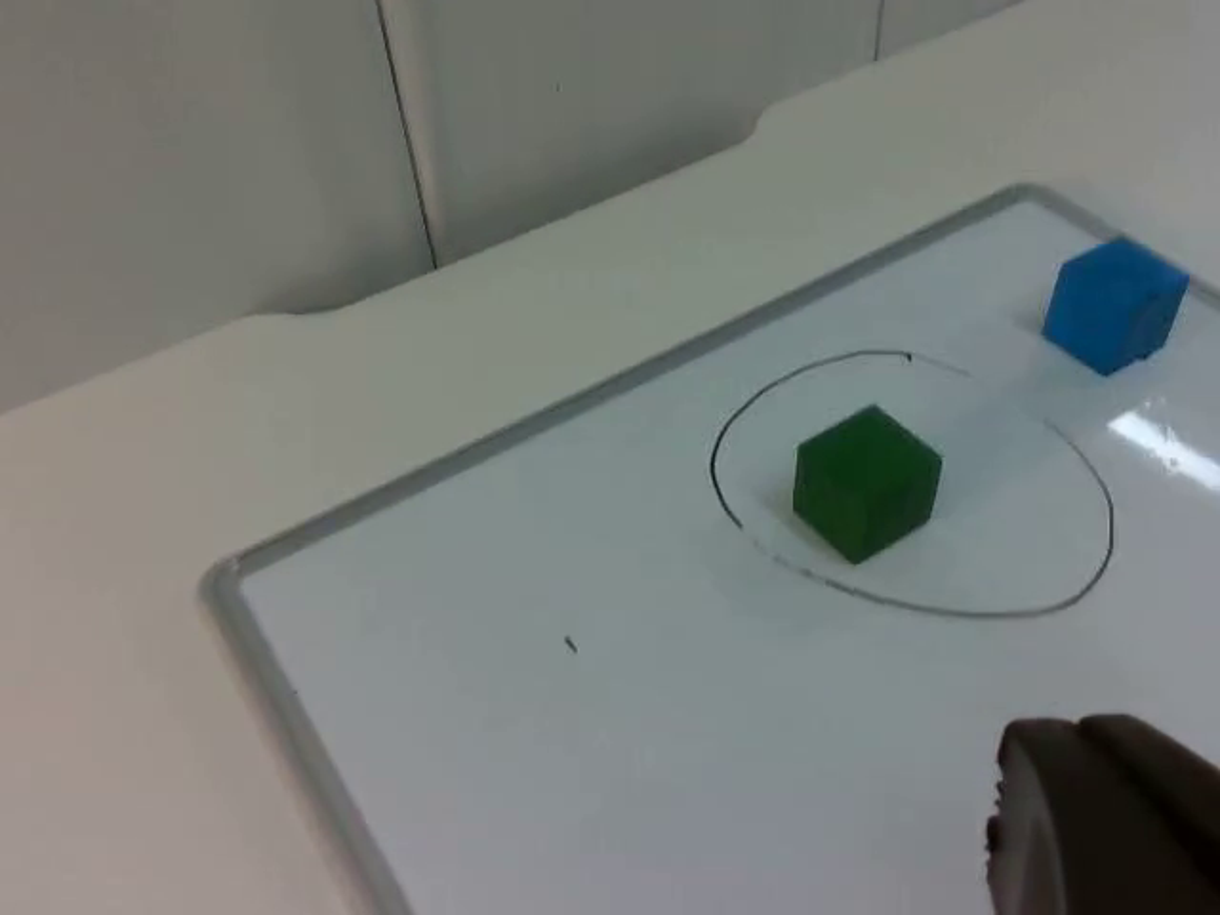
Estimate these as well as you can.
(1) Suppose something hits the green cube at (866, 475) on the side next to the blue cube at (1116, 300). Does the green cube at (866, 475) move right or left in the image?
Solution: left
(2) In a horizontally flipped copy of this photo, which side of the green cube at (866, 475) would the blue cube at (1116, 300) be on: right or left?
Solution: left
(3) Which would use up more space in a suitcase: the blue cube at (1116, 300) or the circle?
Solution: the circle
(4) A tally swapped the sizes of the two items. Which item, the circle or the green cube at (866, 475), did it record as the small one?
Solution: the circle
